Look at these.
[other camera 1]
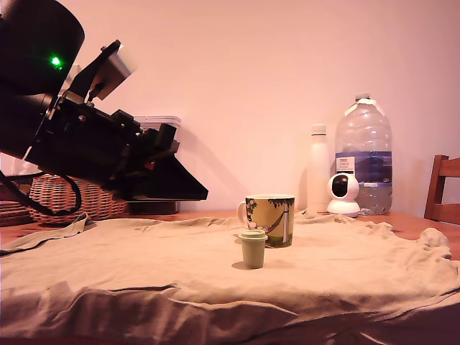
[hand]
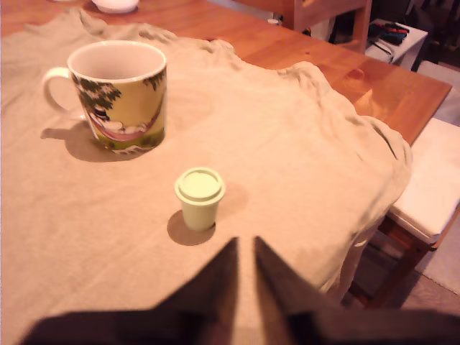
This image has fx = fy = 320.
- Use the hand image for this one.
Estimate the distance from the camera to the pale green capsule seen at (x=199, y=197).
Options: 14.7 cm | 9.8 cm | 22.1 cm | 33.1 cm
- 22.1 cm
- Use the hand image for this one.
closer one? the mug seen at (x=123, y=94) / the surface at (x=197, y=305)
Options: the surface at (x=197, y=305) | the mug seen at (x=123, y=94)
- the surface at (x=197, y=305)
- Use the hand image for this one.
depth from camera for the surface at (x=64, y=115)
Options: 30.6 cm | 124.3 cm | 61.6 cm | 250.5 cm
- 30.6 cm
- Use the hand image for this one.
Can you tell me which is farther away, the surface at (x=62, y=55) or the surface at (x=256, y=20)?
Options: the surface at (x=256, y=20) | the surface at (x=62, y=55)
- the surface at (x=256, y=20)
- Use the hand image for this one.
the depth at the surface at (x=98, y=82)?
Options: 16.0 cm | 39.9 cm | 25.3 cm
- 25.3 cm
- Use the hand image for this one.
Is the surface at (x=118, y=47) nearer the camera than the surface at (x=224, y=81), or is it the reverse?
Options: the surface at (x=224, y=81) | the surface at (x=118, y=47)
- the surface at (x=118, y=47)
